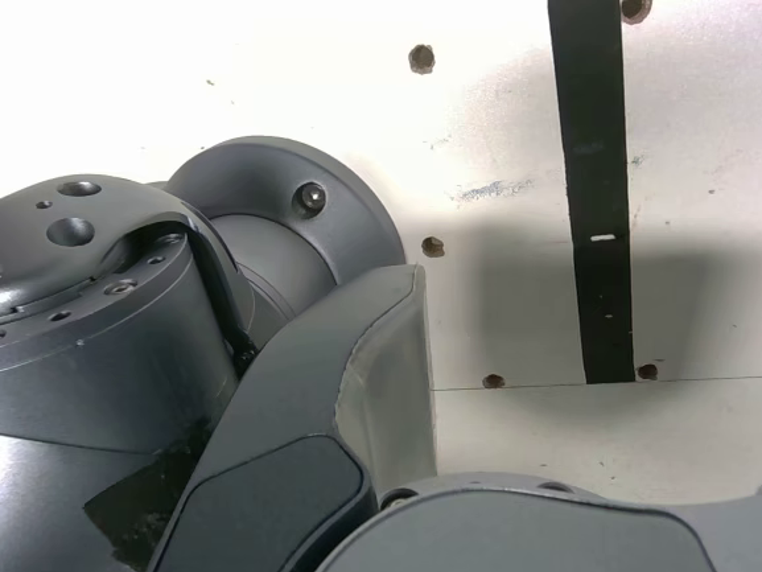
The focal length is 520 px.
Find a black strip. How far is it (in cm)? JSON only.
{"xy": [589, 200], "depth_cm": 17.9}
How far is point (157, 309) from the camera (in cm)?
10.4
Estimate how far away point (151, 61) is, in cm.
18.2
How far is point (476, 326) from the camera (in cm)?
21.8
